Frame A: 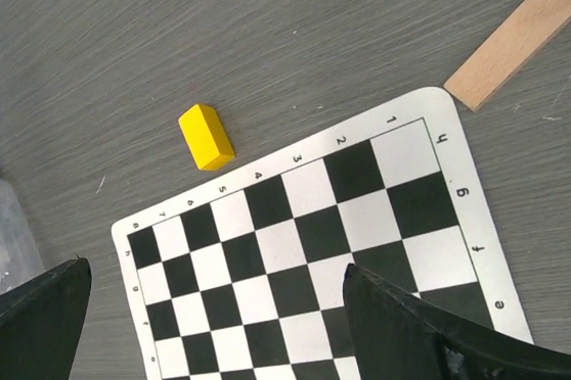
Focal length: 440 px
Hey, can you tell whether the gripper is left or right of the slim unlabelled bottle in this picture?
right

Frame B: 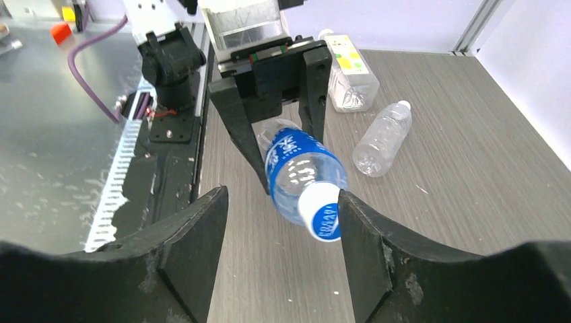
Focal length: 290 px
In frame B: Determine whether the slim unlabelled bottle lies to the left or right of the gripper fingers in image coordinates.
right

